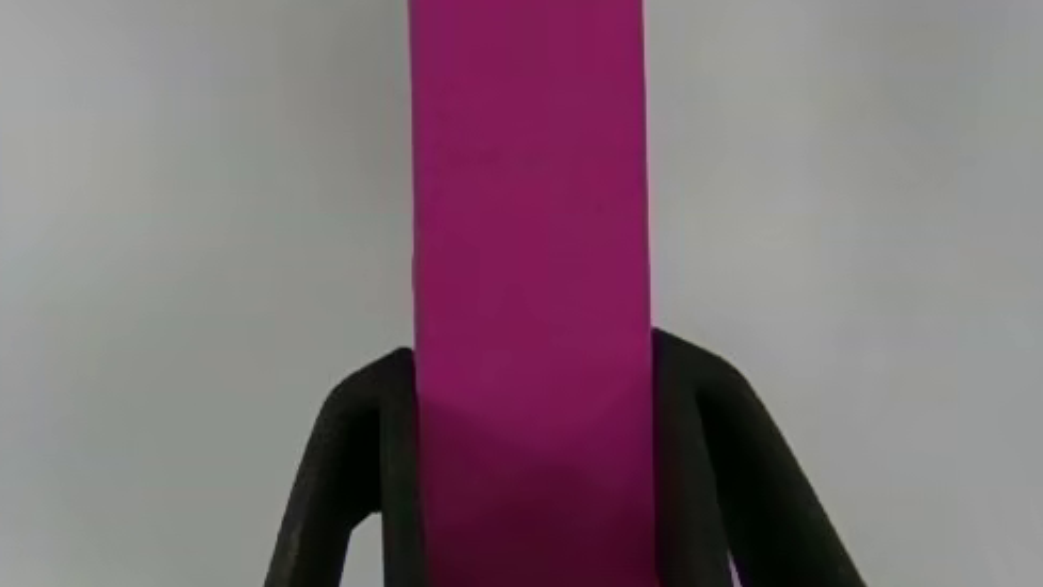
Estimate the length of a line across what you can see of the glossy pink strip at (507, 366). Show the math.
Physical size ≈ 2.1 cm
Edge pixels: (415, 372), (653, 359)
Apparent size = √((653 − 415)² + (372 − 359)²) = 238 px
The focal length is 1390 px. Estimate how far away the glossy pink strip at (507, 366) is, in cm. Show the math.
Depth = focal length × physical size / apparent size = 1390 × 2.1 / 238 = 12.3 cm
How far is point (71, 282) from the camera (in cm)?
22.5
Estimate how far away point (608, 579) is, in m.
0.12
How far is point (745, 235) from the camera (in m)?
0.23
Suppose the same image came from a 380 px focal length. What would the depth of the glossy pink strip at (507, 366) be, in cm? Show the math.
Depth = focal length × physical size / apparent size = 380 × 2.1 / 238 = 3.4 cm
